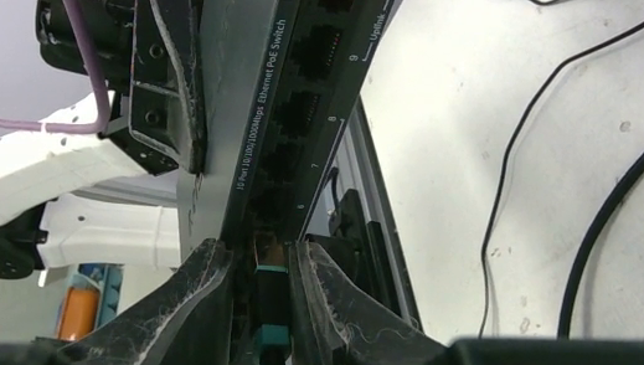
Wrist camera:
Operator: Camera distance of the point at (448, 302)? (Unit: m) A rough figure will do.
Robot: 0.46 m
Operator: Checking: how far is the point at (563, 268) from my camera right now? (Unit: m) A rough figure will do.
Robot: 0.36 m
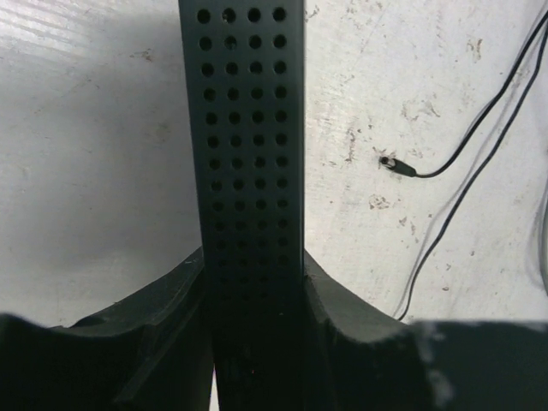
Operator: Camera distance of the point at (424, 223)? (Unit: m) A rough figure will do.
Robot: 0.30 m
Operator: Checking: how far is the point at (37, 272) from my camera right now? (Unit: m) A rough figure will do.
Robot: 0.16 m
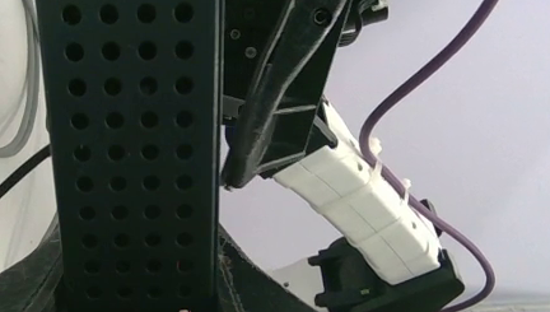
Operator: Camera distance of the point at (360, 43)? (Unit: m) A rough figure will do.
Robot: 0.86 m
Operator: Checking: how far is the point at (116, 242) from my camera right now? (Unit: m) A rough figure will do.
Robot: 0.08 m
